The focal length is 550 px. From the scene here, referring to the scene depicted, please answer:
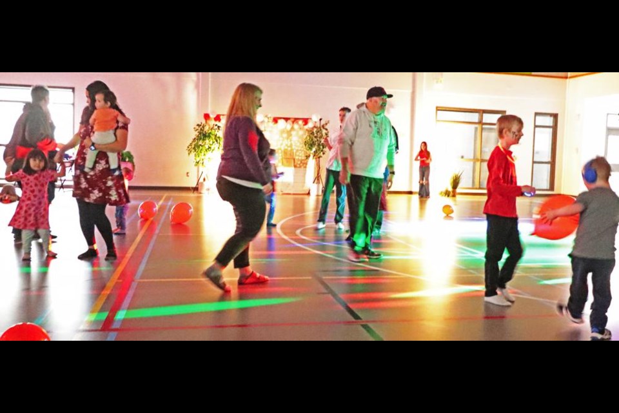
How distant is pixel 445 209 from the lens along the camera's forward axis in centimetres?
1155

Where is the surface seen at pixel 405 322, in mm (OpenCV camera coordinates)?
(642, 780, 3719)

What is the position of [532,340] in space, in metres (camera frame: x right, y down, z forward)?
(1.37, 0.82, 3.39)

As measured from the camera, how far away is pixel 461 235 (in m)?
8.58

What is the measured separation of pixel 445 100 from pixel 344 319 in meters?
18.0

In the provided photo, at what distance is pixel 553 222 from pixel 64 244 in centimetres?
535

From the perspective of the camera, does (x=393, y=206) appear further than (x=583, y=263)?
Yes

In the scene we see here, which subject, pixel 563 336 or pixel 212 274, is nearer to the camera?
pixel 563 336

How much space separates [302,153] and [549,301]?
14312 millimetres

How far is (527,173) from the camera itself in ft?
70.2

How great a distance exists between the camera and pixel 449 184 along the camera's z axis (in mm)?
20453

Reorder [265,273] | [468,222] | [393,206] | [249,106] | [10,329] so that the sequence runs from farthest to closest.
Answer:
1. [393,206]
2. [468,222]
3. [265,273]
4. [249,106]
5. [10,329]

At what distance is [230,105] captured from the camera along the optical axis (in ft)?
14.5

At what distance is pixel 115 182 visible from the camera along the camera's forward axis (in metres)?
5.52

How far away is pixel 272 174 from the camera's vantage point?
16.8 feet

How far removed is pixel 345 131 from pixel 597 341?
329 cm

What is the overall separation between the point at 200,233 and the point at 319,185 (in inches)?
421

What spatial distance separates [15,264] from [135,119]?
13.9m

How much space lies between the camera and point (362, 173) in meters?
5.89

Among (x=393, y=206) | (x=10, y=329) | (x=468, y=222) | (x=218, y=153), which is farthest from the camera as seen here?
(x=218, y=153)

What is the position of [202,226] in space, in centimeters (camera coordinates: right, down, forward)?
(-173, 32, 898)

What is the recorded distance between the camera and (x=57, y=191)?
16.8 metres

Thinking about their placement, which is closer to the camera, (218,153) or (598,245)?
(598,245)
